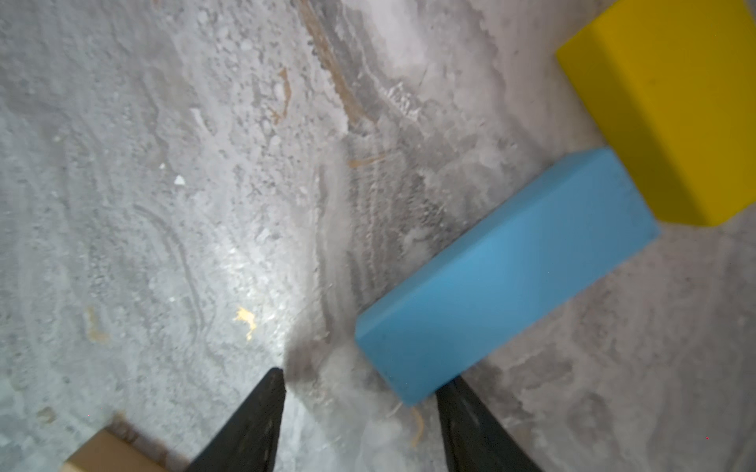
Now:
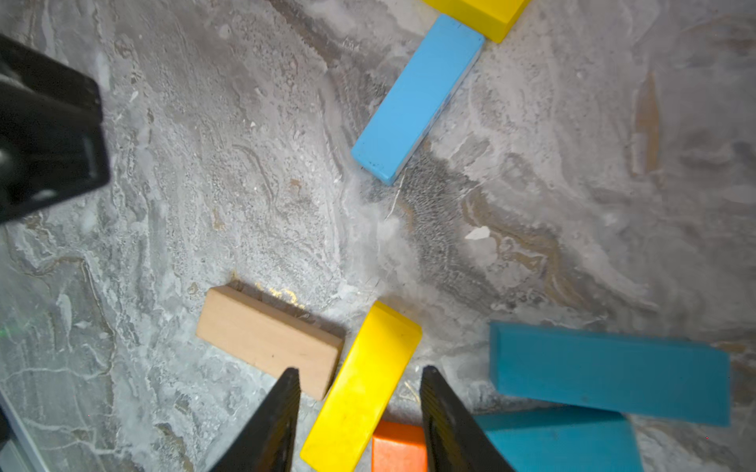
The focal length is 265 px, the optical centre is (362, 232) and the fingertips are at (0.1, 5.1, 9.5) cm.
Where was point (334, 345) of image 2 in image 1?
out of view
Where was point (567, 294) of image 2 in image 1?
out of view
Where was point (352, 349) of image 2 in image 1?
out of view
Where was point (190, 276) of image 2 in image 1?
[41, 396]
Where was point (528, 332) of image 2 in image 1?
out of view
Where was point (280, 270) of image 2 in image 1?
[200, 434]
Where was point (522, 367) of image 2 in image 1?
out of view
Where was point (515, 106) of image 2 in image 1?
[631, 331]
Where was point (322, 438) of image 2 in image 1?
out of view
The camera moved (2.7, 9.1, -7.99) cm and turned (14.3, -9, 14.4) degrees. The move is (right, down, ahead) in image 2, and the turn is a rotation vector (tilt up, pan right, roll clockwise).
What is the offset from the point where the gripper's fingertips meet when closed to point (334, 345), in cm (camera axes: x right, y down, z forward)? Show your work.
In image 1: out of view, so can't triangulate
Estimated depth ≈ 14.8 cm
Right of the camera ≈ -1.6 cm
Down from the camera ≈ 5.9 cm
Offset = (right, down, depth) − fingertips = (-1.6, 5.9, 14.8) − (0.1, 5.1, 9.5) = (-1.7, 0.8, 5.3) cm
Between the fingers? no
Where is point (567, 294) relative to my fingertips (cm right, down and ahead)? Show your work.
In image 1: out of view, so can't triangulate
Estimated depth ≈ 13.7 cm
Right of the camera ≈ 10.6 cm
Down from the camera ≈ 3.0 cm
Offset = (right, down, depth) − fingertips = (10.6, 3.0, 13.7) − (0.1, 5.1, 9.5) = (10.5, -2.1, 4.2) cm
Between the fingers? no
